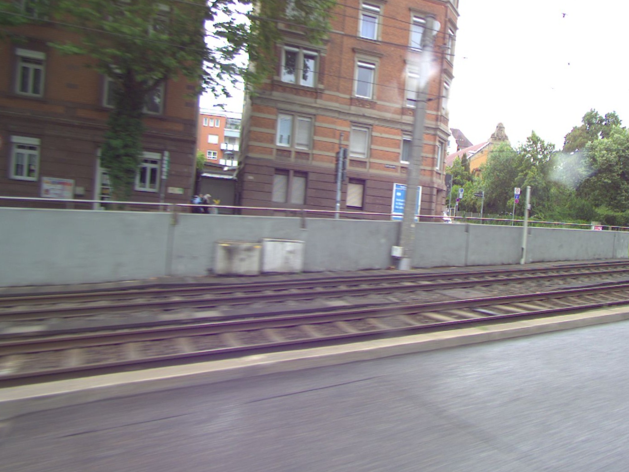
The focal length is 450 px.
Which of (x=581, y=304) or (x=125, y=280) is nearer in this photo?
(x=581, y=304)

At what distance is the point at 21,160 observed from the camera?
22504 millimetres

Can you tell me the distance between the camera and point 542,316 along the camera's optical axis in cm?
673

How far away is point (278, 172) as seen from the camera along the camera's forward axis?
2527 centimetres

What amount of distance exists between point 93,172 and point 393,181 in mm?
16029

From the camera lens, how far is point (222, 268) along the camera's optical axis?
38.4 ft

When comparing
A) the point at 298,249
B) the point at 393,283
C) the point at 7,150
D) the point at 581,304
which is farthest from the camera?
the point at 7,150

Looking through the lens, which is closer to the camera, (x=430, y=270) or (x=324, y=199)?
(x=430, y=270)

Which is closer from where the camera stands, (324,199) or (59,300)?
(59,300)

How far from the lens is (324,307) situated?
28.2 feet

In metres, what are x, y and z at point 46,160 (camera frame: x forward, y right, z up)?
(22.44, -12.58, 3.44)

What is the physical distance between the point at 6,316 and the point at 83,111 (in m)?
18.0

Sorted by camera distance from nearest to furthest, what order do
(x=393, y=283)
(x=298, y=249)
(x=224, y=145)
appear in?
(x=393, y=283) → (x=298, y=249) → (x=224, y=145)

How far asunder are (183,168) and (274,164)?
4750mm

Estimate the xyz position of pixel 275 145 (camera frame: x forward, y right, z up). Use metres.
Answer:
(25.05, -2.13, 4.81)

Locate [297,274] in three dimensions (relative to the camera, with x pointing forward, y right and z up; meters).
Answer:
(12.04, -0.43, -0.98)

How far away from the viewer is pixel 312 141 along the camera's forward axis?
2540cm

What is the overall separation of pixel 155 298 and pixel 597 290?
10709 millimetres

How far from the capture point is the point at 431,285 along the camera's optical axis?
1073 cm

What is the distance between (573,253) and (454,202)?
4619 centimetres

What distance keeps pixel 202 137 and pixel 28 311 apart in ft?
252

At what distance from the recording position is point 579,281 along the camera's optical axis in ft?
39.9

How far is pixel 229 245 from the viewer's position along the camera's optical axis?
38.5ft
